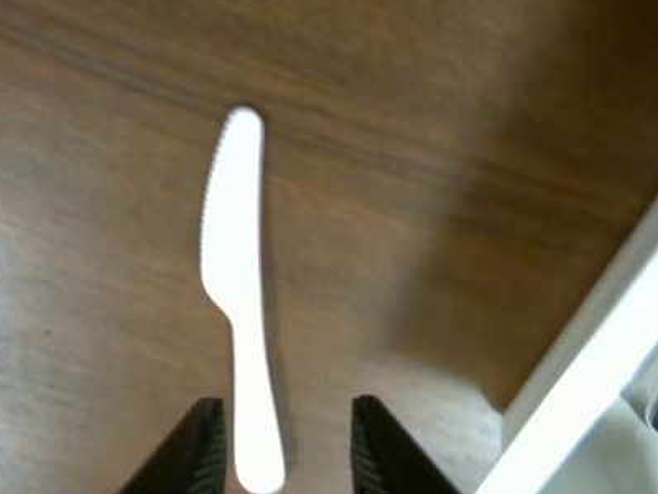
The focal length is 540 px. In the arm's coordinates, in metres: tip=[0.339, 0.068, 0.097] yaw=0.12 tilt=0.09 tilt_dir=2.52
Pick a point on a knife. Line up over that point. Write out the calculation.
Knife: pixel (231, 236)
Going straight down, the gripper lands at: (311, 213)
Offset right in the picture ≈ -0.030 m
Offset up in the picture ≈ -0.010 m
Picture right, in the arm's axes = (cos(yaw), sin(yaw)) = (cos(0.12), sin(0.12)) = (0.993, 0.120)
Picture up, in the arm's axes = (-sin(yaw), cos(yaw)) = (-0.120, 0.993)
Move = offset right × picture right + offset up × picture up = -0.030 × (0.993, 0.120) + (-0.010) × (-0.120, 0.993) = (-0.029, -0.014) m
Goal = tip + move = (0.339, 0.068) + (-0.029, -0.014) = (0.310, 0.054) m
Distance to move = √((-0.029)² + (-0.014)²) = 0.032 m
Lined up to begin with (within 0.02 m)? 0.032 ≥ 0.02, so no
